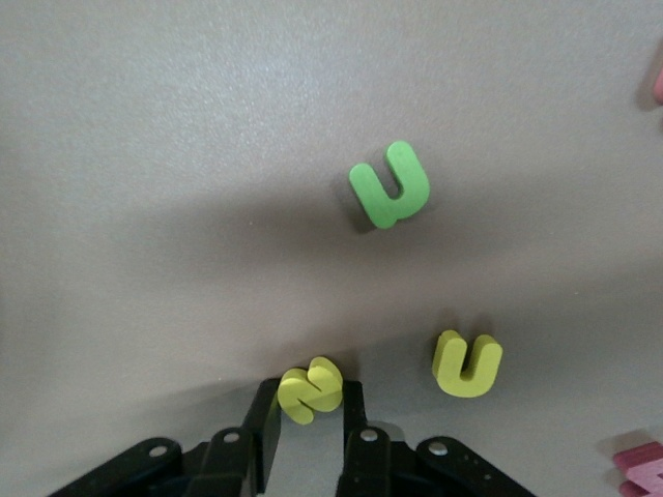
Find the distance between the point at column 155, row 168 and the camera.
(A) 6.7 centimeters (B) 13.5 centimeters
B
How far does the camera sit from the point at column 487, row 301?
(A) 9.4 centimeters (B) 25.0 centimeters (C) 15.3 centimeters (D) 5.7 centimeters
C
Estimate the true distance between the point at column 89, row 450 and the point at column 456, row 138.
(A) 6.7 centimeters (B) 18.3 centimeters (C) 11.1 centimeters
B
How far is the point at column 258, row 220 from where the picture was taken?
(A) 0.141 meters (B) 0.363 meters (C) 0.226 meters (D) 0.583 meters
A
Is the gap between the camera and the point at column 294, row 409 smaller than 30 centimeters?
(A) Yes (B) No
A
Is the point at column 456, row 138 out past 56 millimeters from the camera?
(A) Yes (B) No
A
